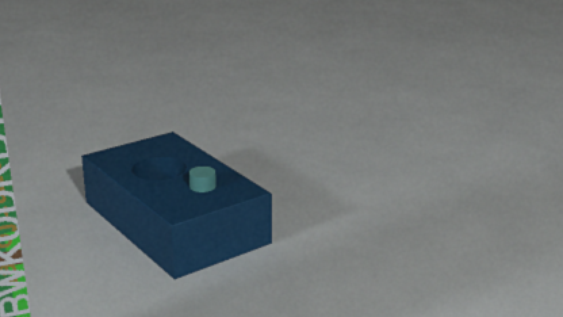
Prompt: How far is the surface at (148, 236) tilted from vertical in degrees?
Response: 0°

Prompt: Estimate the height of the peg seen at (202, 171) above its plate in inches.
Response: 0.3 in

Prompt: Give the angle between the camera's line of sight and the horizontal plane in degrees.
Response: 25°

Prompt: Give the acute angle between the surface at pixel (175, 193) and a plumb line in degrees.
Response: 90°

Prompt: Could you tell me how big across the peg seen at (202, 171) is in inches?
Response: 0.5 in

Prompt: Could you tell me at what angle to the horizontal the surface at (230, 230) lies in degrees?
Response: 90°

